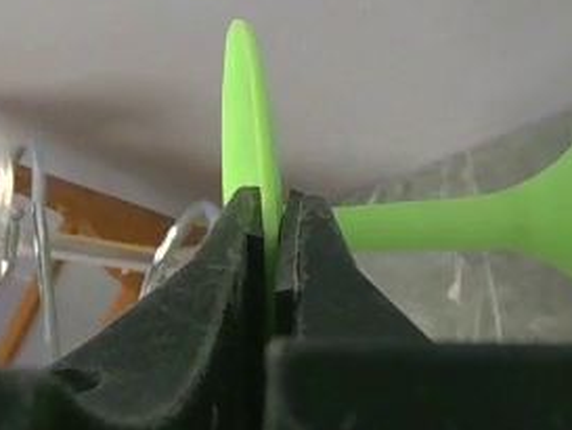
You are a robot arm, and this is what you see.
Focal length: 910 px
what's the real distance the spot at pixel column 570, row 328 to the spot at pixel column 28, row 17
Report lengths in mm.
I get 361 mm.

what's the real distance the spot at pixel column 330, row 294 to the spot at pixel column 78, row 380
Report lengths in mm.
I get 32 mm.

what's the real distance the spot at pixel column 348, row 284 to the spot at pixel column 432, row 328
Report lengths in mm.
I get 514 mm.

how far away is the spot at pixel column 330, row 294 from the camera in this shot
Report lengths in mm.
Its depth is about 97 mm.

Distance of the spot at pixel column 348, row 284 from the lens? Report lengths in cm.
Its depth is about 10.0 cm.

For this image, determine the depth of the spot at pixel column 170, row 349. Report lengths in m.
The camera is 0.084 m from the spot at pixel column 170, row 349.

